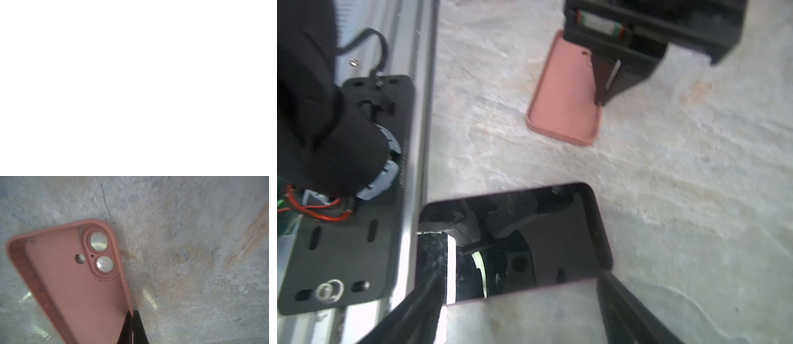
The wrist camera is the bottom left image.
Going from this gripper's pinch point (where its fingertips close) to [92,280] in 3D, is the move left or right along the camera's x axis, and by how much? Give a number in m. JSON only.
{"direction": "left", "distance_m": 0.033}

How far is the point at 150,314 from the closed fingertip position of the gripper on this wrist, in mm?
21

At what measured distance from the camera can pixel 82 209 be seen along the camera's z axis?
0.216 ft

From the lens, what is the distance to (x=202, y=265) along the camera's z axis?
3.23 inches

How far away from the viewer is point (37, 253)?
7.2cm

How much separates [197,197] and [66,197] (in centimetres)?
9.0

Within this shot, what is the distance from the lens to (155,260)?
7.9cm

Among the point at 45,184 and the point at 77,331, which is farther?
the point at 77,331

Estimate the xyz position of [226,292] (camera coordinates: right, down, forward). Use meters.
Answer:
(0.093, 0.028, 0.092)

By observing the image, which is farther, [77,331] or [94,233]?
[77,331]

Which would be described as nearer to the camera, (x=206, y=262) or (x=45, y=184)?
(x=45, y=184)

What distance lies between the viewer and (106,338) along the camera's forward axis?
0.347 feet

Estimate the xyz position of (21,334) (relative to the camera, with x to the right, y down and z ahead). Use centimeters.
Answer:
(-12.3, 7.5, 10.3)

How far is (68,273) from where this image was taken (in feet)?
0.26

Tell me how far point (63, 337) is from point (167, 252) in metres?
0.13

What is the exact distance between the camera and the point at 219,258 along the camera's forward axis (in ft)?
0.26

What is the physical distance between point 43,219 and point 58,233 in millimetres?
14

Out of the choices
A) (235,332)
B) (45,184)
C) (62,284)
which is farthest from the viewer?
(235,332)

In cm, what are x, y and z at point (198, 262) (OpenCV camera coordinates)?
(5.7, 0.1, 8.1)

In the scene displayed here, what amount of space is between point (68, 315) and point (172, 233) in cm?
11.9

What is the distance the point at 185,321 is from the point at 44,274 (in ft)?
0.47

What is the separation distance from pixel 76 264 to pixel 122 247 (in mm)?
39

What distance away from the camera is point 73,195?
0.06m

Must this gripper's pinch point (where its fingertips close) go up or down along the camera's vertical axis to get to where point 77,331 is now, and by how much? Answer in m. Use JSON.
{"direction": "down", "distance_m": 0.019}

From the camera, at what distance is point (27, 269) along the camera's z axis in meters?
0.07

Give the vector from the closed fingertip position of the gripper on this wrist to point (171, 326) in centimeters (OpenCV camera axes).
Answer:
(4.5, 1.7, 1.1)

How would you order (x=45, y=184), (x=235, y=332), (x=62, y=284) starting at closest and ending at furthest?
(x=45, y=184) → (x=62, y=284) → (x=235, y=332)
